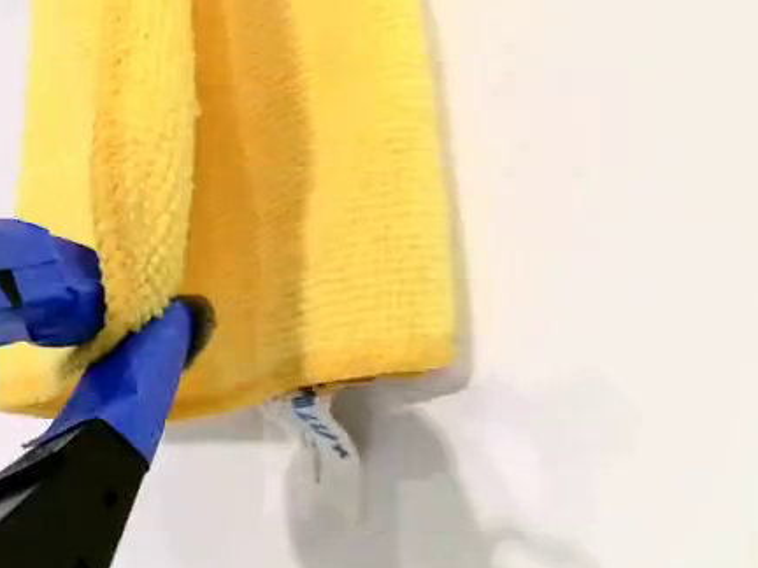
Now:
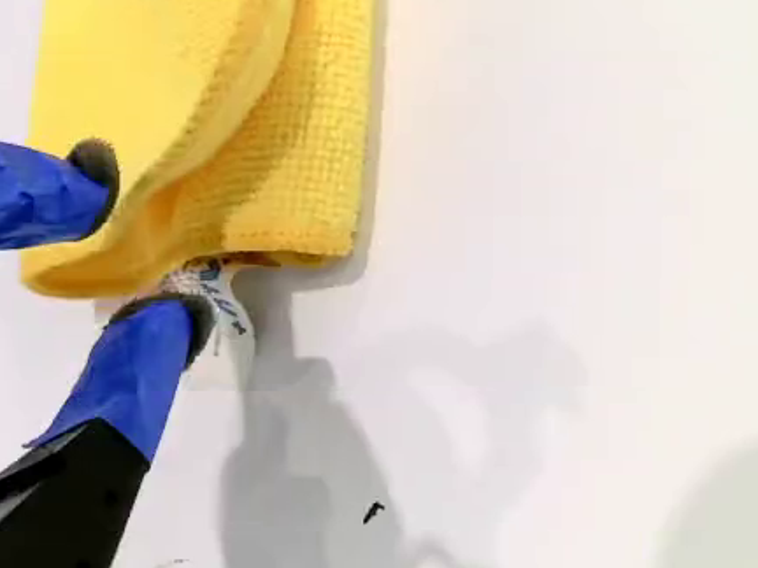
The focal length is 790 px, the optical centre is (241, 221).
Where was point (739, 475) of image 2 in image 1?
out of view
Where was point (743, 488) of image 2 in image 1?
out of view
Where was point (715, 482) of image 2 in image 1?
out of view
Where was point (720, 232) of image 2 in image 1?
out of view
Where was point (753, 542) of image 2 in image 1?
out of view
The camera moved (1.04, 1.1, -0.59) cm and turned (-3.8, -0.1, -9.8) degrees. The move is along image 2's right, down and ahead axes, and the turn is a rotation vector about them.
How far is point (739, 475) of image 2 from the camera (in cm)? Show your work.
Same point in image 1: out of view, so can't triangulate
Estimated depth: about 12.0 cm
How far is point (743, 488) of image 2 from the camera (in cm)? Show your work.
Same point in image 1: out of view, so can't triangulate
Estimated depth: about 11.9 cm
